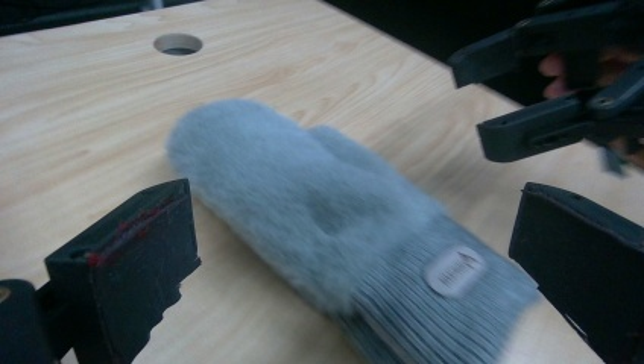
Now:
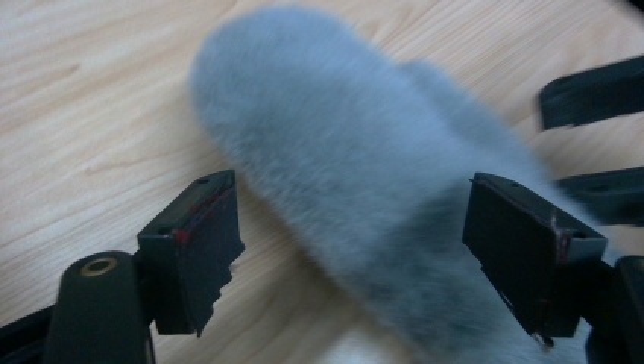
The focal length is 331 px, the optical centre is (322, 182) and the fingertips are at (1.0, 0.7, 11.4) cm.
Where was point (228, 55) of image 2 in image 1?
[190, 126]
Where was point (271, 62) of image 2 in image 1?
[215, 126]
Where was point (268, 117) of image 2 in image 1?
[212, 155]
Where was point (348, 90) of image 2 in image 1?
[264, 136]
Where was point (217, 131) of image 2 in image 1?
[182, 168]
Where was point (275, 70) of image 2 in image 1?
[218, 130]
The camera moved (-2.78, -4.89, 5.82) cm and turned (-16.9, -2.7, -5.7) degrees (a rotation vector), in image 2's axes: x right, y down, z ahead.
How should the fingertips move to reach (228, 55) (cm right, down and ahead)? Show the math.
In image 1: (190, 126)
Lens distortion: small
Corrected for the turn = (190, 126) rotated by (16.9, 2.7, 5.7) degrees = (207, 5)
Disparity in y = 5 - 55 = -50 px
Pixels from centre = 5 - 182 = -177 px
Depth = (focal length * move down - pixels from centre * move ahead) / disparity = (331 * (-4.89) - (-177) * 5.82) / (-50) = (-1618.59 - (-1030.14)) / (-50) = -588.45 / (-50) = 11.8 cm
Right of the camera = (x - centre x) * depth / focal length = (228 - 322) * 11.8 / 331 = -3.4 cm
Down from the camera = (y - centre y) * depth / focal length = (55 - 182) * 11.8 / 331 = -4.5 cm
Offset = (right, down, depth) - fingertips = (-3.4, -4.5, 11.8) - (1.0, 0.7, 11.4) = (-4.4, -5.2, 0.4) cm
If I closed now, would that point be between the fingertips? no
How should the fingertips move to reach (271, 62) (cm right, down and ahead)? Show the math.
In image 1: (215, 126)
Lens distortion: small
Corrected for the turn = (215, 126) rotated by (16.9, 2.7, 5.7) degrees = (234, 8)
Disparity in y = 8 - 62 = -54 px
Pixels from centre = 8 - 182 = -174 px
Depth = (focal length * move down - pixels from centre * move ahead) / disparity = (331 * (-4.89) - (-174) * 5.82) / (-54) = (-1618.59 - (-1012.68)) / (-54) = -605.91 / (-54) = 11.2 cm
Right of the camera = (x - centre x) * depth / focal length = (271 - 322) * 11.2 / 331 = -1.7 cm
Down from the camera = (y - centre y) * depth / focal length = (62 - 182) * 11.2 / 331 = -4.1 cm
Offset = (right, down, depth) - fingertips = (-1.7, -4.1, 11.2) - (1.0, 0.7, 11.4) = (-2.7, -4.8, -0.2) cm
If I closed now, would that point be between the fingertips? no
